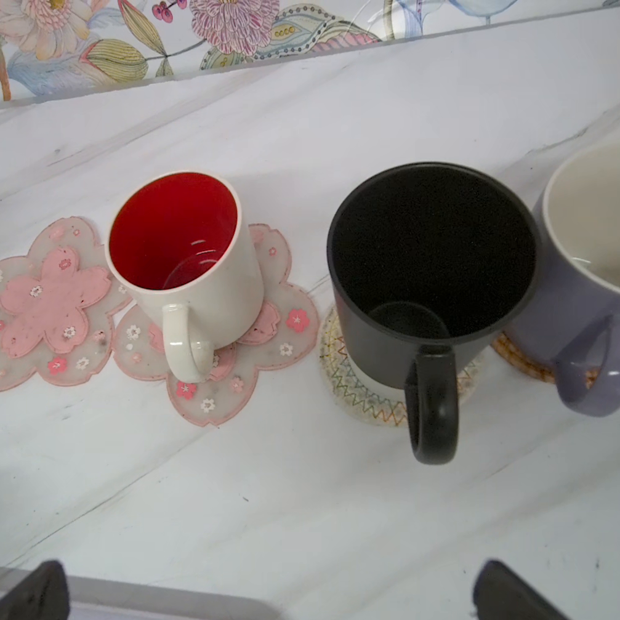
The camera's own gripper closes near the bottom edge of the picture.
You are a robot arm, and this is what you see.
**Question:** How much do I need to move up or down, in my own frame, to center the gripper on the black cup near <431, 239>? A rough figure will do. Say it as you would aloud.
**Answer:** Thirty-six millimetres up

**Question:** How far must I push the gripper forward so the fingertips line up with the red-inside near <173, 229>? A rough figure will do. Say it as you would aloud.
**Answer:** Two hundred twenty millimetres

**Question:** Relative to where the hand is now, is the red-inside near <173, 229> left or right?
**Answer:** Left

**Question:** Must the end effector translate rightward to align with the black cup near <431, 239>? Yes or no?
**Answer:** Yes

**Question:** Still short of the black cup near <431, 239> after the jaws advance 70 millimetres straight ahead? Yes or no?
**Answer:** Yes

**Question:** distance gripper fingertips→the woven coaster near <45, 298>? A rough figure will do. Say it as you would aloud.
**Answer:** Three hundred twenty-two millimetres

